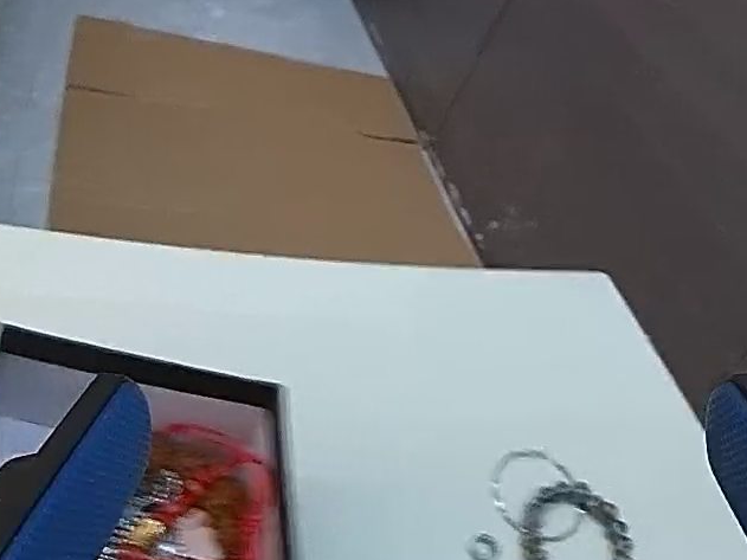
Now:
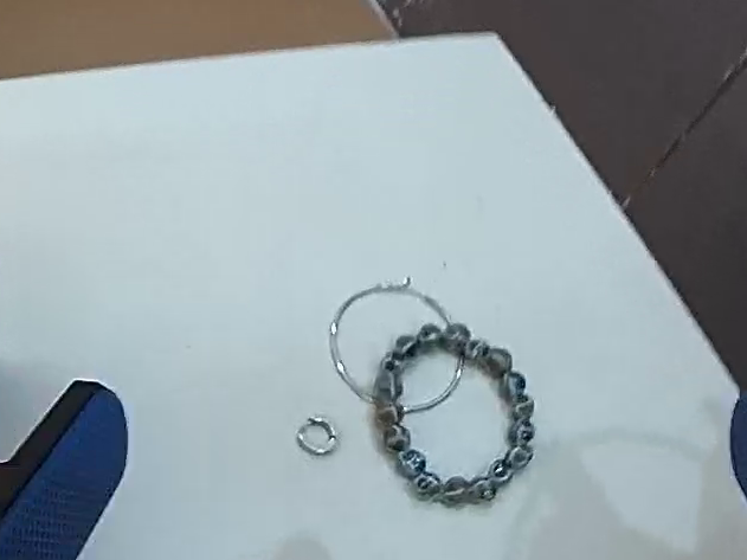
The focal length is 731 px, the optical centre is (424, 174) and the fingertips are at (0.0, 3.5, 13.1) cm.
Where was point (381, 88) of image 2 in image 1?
[512, 303]
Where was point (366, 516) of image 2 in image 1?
out of view
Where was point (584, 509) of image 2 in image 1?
out of view
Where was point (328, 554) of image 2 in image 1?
out of view
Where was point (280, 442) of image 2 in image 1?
[457, 549]
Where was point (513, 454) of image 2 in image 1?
out of view
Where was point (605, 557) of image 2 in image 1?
out of view
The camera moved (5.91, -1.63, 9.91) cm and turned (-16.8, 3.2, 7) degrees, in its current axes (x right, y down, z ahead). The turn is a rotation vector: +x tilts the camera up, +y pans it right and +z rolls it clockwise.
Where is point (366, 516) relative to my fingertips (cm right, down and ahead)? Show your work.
Match in image 1: out of view, so can't triangulate
Depth ~ 21.7 cm
Right of the camera ~ -1.9 cm
Down from the camera ~ 11.0 cm
From the fingertips = (right, down, depth) - fingertips = (-1.9, 11.0, 21.7) - (0.0, 3.5, 13.1) = (-1.9, 7.5, 8.6) cm
Is that point where the fingertips would close? no
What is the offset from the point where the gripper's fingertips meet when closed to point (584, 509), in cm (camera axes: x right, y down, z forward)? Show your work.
Match in image 1: out of view, so can't triangulate
Depth ~ 24.4 cm
Right of the camera ~ 5.9 cm
Down from the camera ~ 12.3 cm
From the fingertips = (right, down, depth) - fingertips = (5.9, 12.3, 24.4) - (0.0, 3.5, 13.1) = (5.9, 8.8, 11.3) cm
Is that point where the fingertips would close? no
